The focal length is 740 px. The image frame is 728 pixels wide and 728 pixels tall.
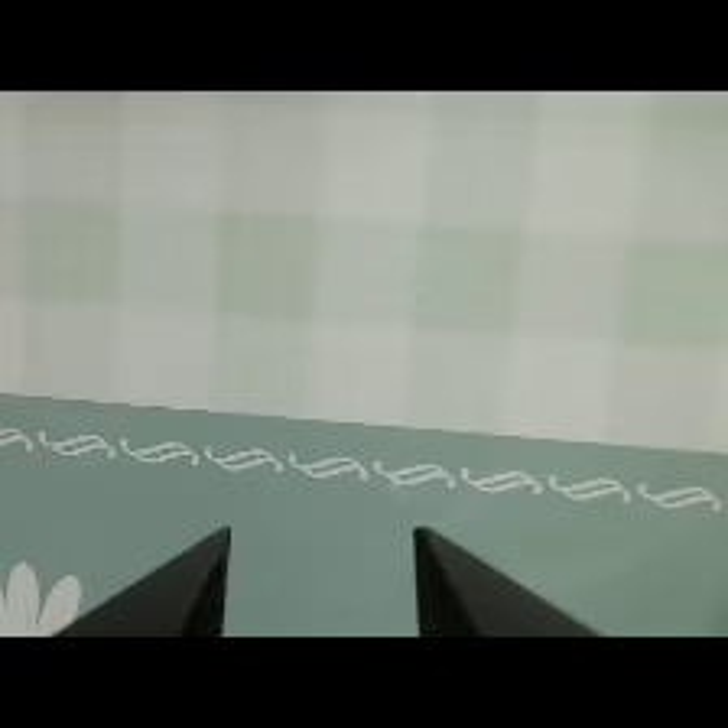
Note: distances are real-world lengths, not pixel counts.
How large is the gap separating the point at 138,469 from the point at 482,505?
15.1cm

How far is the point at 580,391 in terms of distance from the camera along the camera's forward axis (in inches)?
12.22

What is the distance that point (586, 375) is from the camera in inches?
12.18

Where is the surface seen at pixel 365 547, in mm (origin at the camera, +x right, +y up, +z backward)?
(22, -63, -326)

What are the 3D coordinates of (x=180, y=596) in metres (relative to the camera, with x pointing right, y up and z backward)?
(-0.027, -0.038, -0.148)

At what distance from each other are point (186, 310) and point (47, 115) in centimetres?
9.8

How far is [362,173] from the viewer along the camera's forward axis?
30.4 cm

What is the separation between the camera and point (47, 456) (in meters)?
0.331

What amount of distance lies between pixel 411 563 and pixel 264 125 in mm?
195

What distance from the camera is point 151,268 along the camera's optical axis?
1.037 ft

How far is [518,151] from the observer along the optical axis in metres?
0.298

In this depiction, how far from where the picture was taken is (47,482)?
33.2 centimetres

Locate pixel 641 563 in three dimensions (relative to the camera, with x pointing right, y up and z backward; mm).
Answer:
(138, -68, -316)

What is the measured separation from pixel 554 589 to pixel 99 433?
20.9cm

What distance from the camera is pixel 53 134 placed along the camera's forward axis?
0.310m

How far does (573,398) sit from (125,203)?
205mm

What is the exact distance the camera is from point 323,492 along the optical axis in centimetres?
32.5

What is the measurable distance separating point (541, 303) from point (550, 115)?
74 mm
